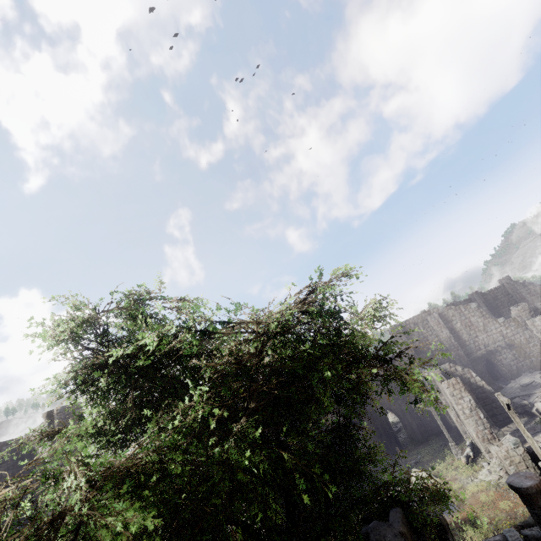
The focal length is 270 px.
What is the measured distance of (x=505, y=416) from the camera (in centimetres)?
2395

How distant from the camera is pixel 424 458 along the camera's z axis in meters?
26.0

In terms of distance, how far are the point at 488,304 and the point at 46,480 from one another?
54.0 m

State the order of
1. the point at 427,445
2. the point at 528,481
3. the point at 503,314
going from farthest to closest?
the point at 503,314
the point at 427,445
the point at 528,481

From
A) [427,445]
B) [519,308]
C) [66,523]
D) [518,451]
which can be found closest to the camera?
[66,523]

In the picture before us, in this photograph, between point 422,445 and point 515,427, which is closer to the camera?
point 515,427

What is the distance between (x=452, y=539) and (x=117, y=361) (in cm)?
1044

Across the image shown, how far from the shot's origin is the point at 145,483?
141 inches

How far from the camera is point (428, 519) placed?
5.41 metres

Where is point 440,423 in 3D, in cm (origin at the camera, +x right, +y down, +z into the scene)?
(1492, 1344, 2369)

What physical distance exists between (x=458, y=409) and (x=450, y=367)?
20.9 ft

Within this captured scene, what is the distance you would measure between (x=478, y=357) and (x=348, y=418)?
119 feet

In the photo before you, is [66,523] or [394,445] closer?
[66,523]

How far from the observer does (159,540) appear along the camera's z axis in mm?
4660

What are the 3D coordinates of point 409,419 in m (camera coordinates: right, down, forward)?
(17.43, 18.70, 33.91)

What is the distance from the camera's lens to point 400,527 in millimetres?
4672

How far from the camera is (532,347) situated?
106 feet

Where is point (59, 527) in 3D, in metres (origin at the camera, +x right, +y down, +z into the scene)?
(-2.14, 2.60, 2.74)

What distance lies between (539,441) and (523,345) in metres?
18.3

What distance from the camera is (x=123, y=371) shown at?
5.48 metres

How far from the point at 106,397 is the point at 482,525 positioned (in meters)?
19.6

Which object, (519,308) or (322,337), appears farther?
(519,308)

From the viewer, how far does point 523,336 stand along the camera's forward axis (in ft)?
108
